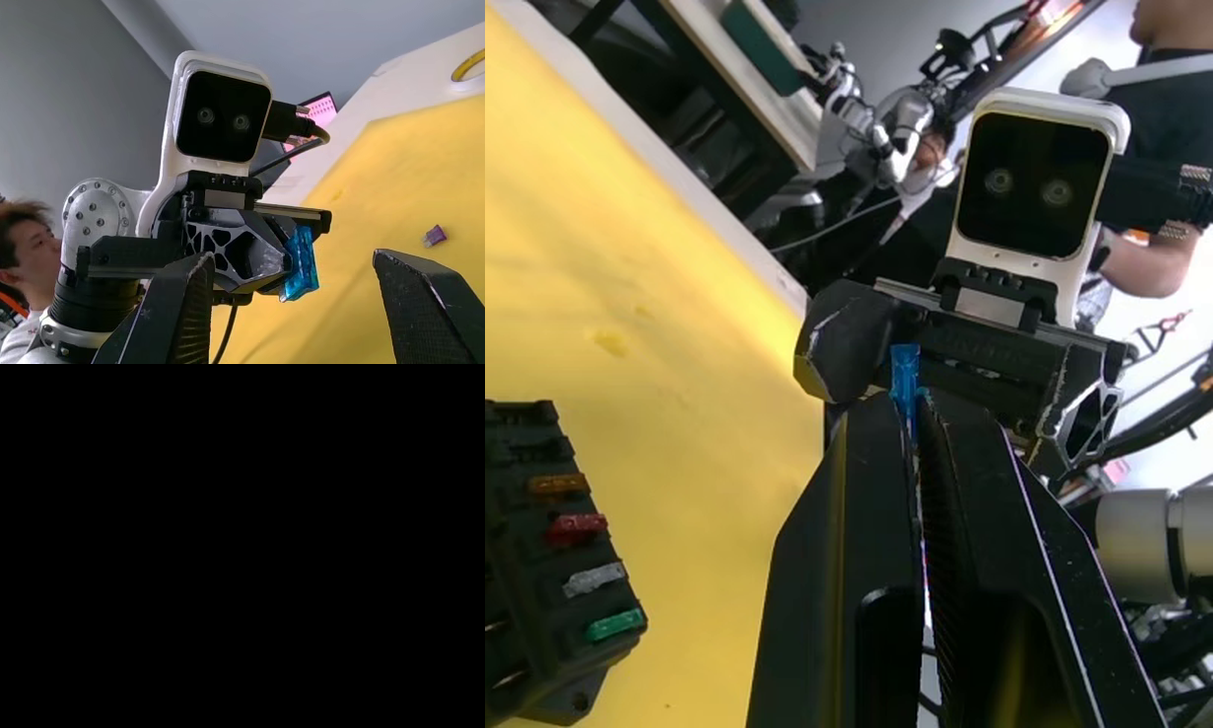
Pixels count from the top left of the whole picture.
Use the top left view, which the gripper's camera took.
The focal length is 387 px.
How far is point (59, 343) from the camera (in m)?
0.264
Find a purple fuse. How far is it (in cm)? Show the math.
Position in the image: (435, 236)
Endpoints: (423, 241), (444, 231)
Span in pixels = √((444 − 423)² + (241 − 231)²) = 23 px
Physical span ≈ 1.9 cm
Depth = focal length × physical span ÷ span in pixels = 387 × 1.9 ÷ 23 = 32.0 cm
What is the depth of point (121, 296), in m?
0.273
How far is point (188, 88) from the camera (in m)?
0.177
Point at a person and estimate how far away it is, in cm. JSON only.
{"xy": [4, 253], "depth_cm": 83.7}
